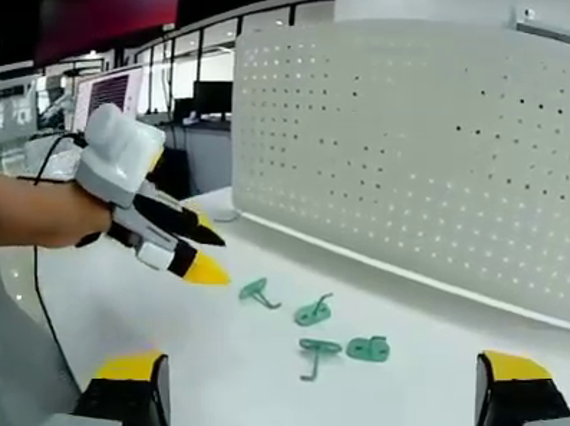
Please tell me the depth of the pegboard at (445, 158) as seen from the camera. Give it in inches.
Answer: 13.7 in
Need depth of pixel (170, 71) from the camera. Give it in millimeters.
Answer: 5143 mm
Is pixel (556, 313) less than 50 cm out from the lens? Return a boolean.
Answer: true
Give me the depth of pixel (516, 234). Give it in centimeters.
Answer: 30.6 cm
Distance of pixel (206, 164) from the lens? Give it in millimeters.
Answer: 2431 mm
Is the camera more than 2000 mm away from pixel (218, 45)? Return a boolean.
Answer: true
